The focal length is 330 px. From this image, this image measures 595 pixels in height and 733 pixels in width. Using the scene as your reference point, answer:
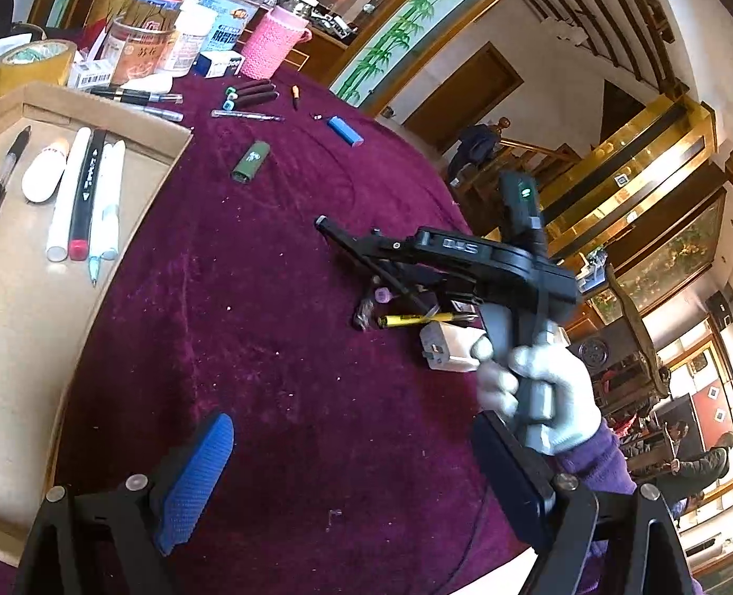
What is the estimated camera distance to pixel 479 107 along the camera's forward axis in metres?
4.339

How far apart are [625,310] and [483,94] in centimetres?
482.9

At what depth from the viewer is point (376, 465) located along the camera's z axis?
205 millimetres

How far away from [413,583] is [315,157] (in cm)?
47.3

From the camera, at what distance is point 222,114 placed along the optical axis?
0.322 meters

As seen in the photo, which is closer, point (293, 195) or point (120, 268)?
point (120, 268)

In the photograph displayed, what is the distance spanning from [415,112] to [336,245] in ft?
16.424

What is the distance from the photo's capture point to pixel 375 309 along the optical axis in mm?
298

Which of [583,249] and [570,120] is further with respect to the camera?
[570,120]

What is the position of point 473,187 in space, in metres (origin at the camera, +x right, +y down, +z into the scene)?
(1.193, -1.238, 3.338)

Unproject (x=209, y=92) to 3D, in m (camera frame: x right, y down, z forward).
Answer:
(-0.208, -0.287, 0.342)

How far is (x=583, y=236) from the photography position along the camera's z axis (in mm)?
1885

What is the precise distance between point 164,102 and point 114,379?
0.323m

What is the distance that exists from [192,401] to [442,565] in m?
0.217

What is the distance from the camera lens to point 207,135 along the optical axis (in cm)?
28.6

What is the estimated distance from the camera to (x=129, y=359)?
0.448 feet

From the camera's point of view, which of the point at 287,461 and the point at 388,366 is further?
the point at 388,366

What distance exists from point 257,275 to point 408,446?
175mm

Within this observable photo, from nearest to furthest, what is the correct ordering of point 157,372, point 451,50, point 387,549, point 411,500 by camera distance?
point 157,372
point 387,549
point 411,500
point 451,50

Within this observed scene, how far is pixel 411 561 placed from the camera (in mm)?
170

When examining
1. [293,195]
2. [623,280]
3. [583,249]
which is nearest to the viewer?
[293,195]

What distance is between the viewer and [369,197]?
437mm

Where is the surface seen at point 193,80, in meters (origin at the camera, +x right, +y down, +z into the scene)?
(-0.240, -0.319, 0.338)
